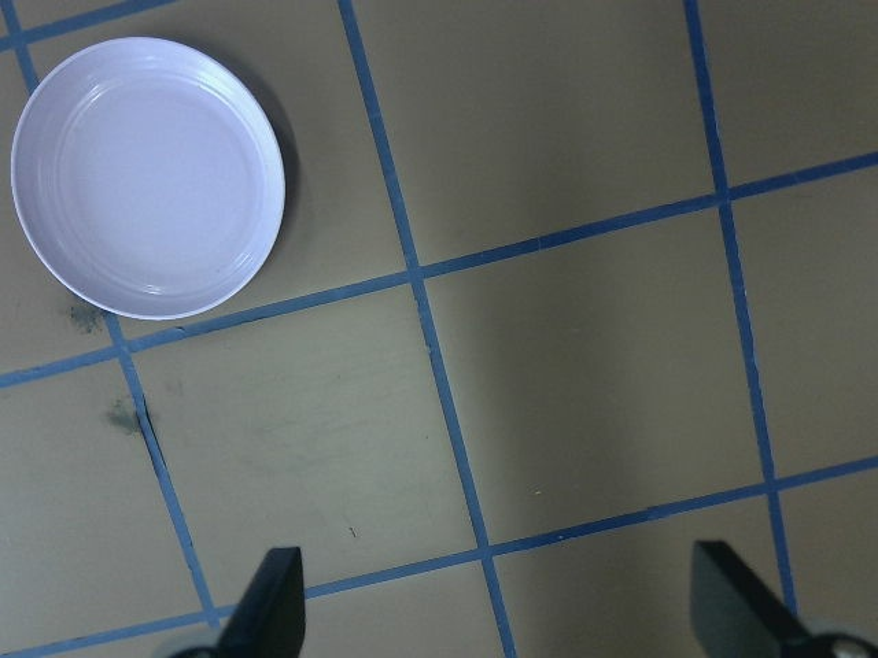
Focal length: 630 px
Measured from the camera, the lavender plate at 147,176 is 0.475 m away.
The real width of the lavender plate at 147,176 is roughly 0.197 m.
